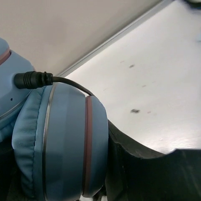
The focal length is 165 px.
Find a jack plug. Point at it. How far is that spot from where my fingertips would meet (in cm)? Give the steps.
Where the fingertips would meet: pixel (73, 120), depth ≈ 14.9 cm
Jack plug: pixel (32, 78), depth ≈ 9.2 cm
Ahead = object depth - fingertip depth = 9.2 - 14.9 = -5.7 cm
Right of the fingertips ≈ -2.1 cm
Down from the fingertips ≈ -3.0 cm
Straight-line distance = sqrt(ahead^2 + right^2 + down^2) = sqrt((-5.7)^2 + (-2.1)^2 + (-3.0)^2) = 6.8 cm
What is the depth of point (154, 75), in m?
0.535
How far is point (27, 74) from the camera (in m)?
0.094
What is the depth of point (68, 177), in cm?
8.2
